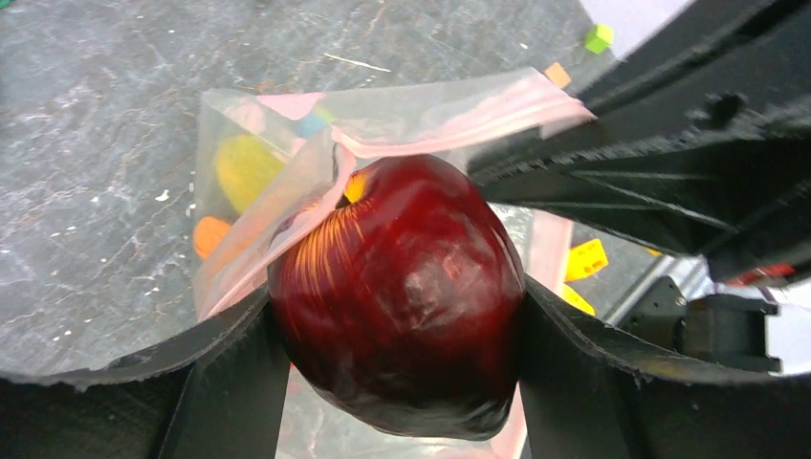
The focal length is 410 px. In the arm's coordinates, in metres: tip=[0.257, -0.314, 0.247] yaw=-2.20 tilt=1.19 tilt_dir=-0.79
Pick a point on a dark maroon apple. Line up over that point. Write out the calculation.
Dark maroon apple: at (398, 287)
Spot straight below the gripper: (406, 282)
Offset right in the image ≈ -0.021 m
Offset up in the image ≈ -0.009 m
Image right, in the arm's axes = (cos(yaw), sin(yaw)) = (cos(-2.20), sin(-2.20)) = (-0.589, -0.808)
Image up, in the arm's axes = (-sin(yaw), cos(yaw)) = (0.808, -0.589)
Move = offset right · image right + offset up · image up = -0.021 · (-0.589, -0.808) + (-0.009) · (0.808, -0.589) = (0.005, 0.022) m
Target = tip + move = (0.257, -0.314) + (0.005, 0.022) = (0.262, -0.292) m
Distance to move = √(0.005² + 0.022²) = 0.023 m
Lined up already (within 0.02 m)? 0.023 ≥ 0.02, so no
